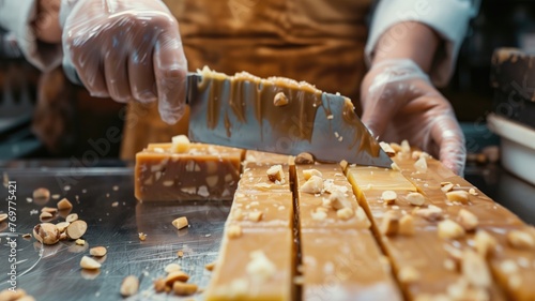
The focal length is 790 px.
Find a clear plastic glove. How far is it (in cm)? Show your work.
Position in the image: (411, 111)
Endpoints: (368, 72), (464, 161)
Apparent size = √((464 − 368)² + (161 − 72)²) = 131 px
Physical size ≈ 12.3 cm
Distance = focal length × physical size ÷ apparent size = 790 × 12.3 ÷ 131 = 74.2 cm
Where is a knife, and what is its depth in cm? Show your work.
Position in the image: (278, 119)
Endpoints: (188, 95), (387, 155)
Apparent size = √((387 − 188)² + (155 − 95)²) = 208 px
Physical size ≈ 17.5 cm
Distance = focal length × physical size ÷ apparent size = 790 × 17.5 ÷ 208 = 66.5 cm
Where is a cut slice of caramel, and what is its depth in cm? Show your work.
Position in the image: (186, 172)
Endpoints: (135, 176), (240, 170)
Apparent size = √((240 − 135)² + (176 − 170)²) = 105 px
Physical size ≈ 9.2 cm
Distance = focal length × physical size ÷ apparent size = 790 × 9.2 ÷ 105 = 69.2 cm
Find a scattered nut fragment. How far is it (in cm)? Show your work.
Position in the image: (475, 269)
Endpoints: (464, 251), (487, 287)
Apparent size = √((487 − 464)² + (287 − 251)²) = 43 px
Physical size ≈ 2.5 cm
Distance = focal length × physical size ÷ apparent size = 790 × 2.5 ÷ 43 = 45.9 cm
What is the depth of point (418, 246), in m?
0.50
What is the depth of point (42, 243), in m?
0.61
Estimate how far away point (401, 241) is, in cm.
50.8
